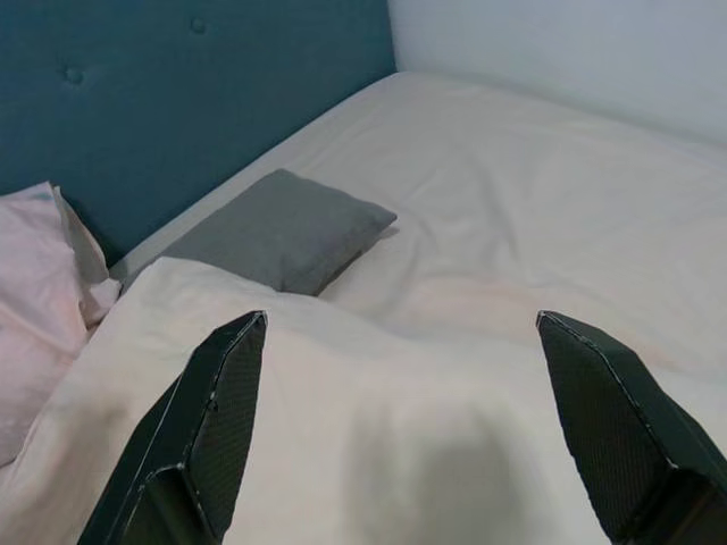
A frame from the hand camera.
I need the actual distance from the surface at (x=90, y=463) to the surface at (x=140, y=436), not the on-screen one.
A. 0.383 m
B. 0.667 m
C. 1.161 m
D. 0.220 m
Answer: A
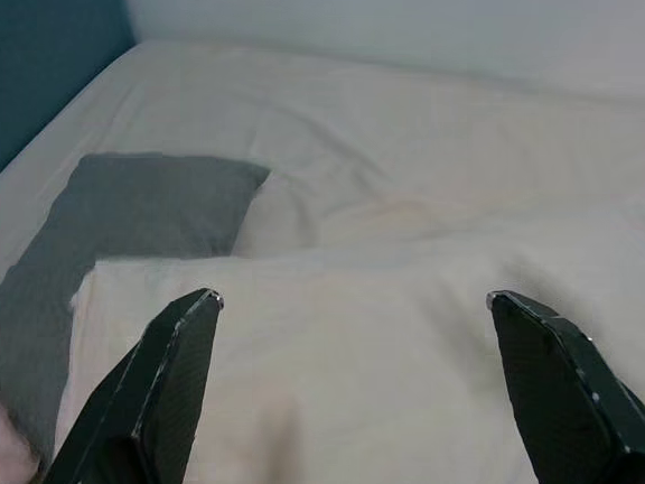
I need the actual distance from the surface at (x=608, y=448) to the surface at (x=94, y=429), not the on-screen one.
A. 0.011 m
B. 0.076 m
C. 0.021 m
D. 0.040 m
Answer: B
